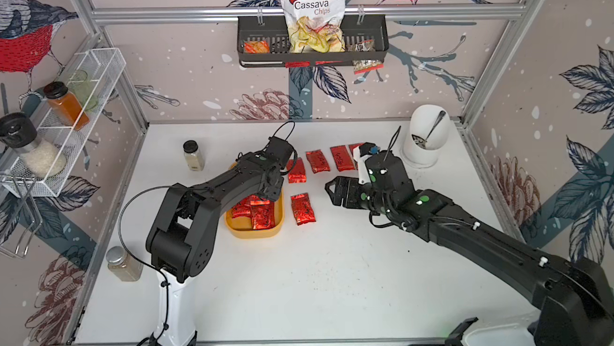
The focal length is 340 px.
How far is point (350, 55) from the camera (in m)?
0.924
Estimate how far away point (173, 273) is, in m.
0.553
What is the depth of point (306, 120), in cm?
127.7
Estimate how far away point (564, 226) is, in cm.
84.6
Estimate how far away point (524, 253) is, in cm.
47.3
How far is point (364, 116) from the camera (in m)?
1.265
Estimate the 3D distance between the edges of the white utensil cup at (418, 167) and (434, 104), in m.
0.201
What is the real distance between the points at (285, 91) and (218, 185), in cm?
66.0
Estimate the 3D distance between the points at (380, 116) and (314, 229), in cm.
53.4
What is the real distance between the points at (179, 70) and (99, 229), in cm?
54.3
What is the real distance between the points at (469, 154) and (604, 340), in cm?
76.0
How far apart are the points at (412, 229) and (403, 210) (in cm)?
3.5
